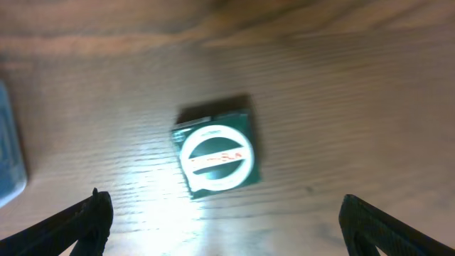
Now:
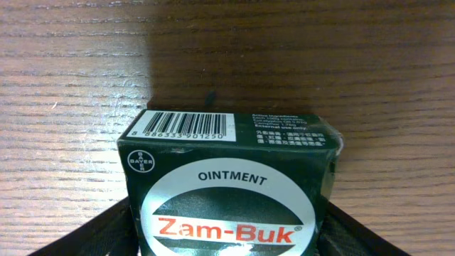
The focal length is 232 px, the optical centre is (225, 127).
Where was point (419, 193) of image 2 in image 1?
[306, 147]
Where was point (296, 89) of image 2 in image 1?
[235, 104]
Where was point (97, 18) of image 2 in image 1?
[157, 87]
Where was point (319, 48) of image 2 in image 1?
[240, 88]
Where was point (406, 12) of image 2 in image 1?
[268, 72]
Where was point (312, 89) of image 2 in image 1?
[242, 104]
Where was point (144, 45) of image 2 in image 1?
[175, 95]
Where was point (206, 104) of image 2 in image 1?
[200, 115]
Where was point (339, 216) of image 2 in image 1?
on the gripper
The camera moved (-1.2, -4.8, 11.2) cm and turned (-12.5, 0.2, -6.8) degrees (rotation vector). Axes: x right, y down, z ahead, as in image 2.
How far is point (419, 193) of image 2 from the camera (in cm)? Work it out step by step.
In image 1: (306, 147)
Lens distortion: small
With the camera's turn undone = (306, 147) rotated by (12.5, -0.2, 6.8) degrees = (305, 106)
Parallax in x = 305 − 419 = -114 px
Pixels from centre = 305 − 225 = 80 px
Depth = (focal length × move right − pixels from centre × move ahead) / parallax = (232 × (-1.2) − 80 × 11.2) / (-114) = (-278.4 − 896) / (-114) = -1174.4 / (-114) = 10.3 cm
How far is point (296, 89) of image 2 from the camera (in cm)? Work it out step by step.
In image 1: (235, 104)
Lens distortion: small
With the camera's turn undone = (235, 104) rotated by (12.5, -0.2, 6.8) degrees = (241, 52)
Parallax in x = 241 − 296 = -55 px
Pixels from centre = 241 − 225 = 16 px
Depth = (focal length × move right − pixels from centre × move ahead) / parallax = (232 × (-1.2) − 16 × 11.2) / (-55) = (-278.4 − 179.2) / (-55) = -457.6 / (-55) = 8.3 cm
